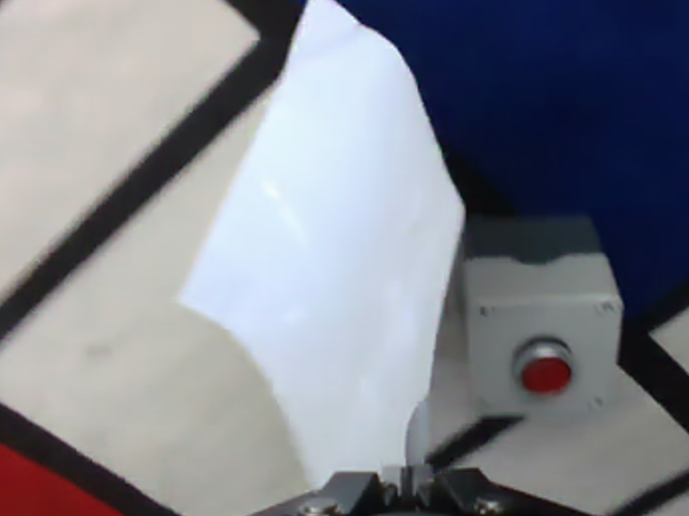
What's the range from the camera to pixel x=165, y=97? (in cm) 47.6cm
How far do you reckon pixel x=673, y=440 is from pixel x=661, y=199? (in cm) 17.7cm
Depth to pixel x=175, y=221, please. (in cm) 51.5cm
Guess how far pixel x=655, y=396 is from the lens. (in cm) 55.1cm
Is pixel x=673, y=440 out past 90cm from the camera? No
